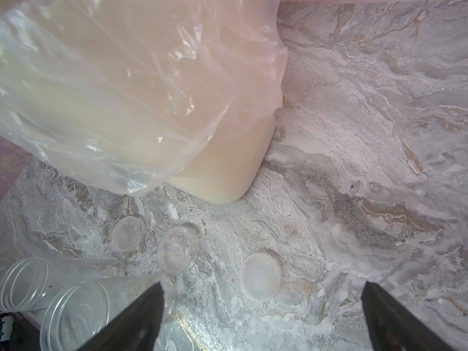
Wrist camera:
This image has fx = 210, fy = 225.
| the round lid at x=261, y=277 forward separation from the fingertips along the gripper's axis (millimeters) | 129 |
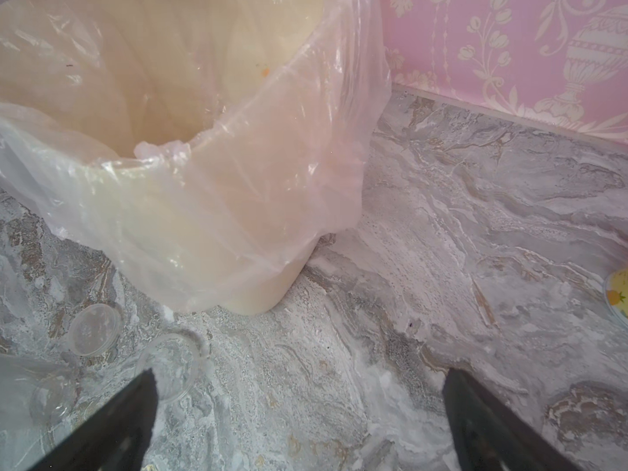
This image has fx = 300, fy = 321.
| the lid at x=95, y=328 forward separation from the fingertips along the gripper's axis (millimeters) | 197 |
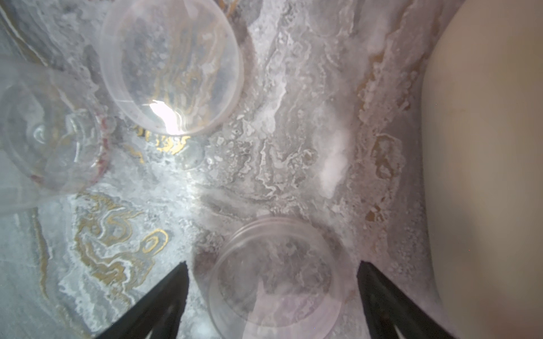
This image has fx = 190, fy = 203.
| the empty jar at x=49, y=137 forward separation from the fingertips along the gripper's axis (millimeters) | 23 |
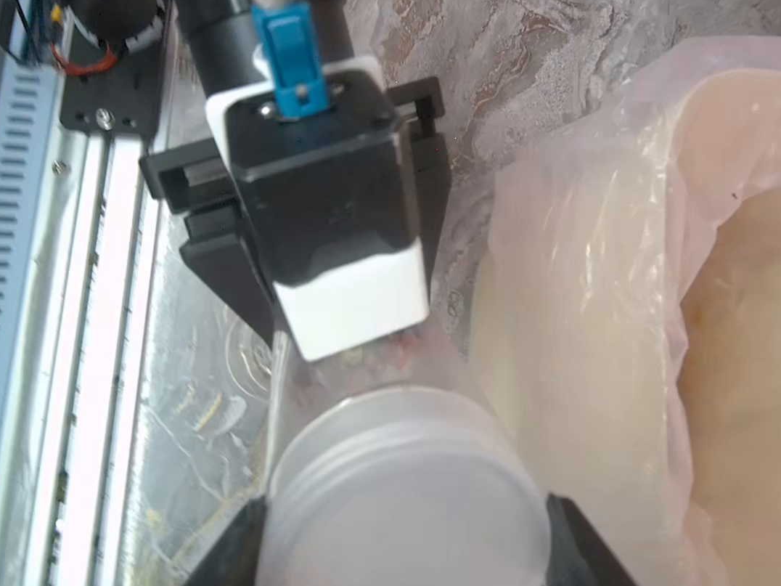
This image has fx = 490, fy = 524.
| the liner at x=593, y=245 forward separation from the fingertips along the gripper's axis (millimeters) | 113 |
